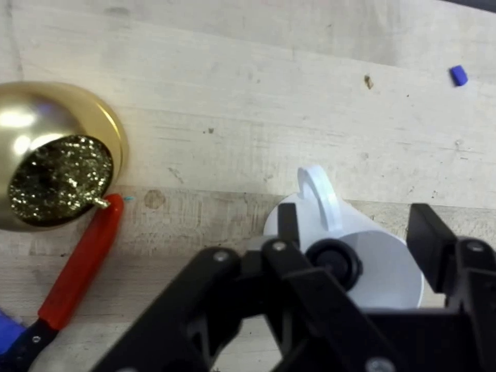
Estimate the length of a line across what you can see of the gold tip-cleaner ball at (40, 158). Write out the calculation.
True span: about 6.5 cm
Opposite edges: (40, 82), (40, 229)
Span in pixels = 229 - 82 = 147 px
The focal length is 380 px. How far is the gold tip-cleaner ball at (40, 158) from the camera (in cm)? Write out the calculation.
Distance from the camera = focal length * true span / span in pixels = 380 * 6.5 / 147 = 16.8 cm
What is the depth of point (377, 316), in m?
0.094
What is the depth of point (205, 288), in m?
0.101
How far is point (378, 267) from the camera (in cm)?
22.0
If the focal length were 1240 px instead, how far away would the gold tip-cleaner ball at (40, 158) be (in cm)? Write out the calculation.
Distance from the camera = focal length * true span / span in pixels = 1240 * 6.5 / 147 = 54.8 cm
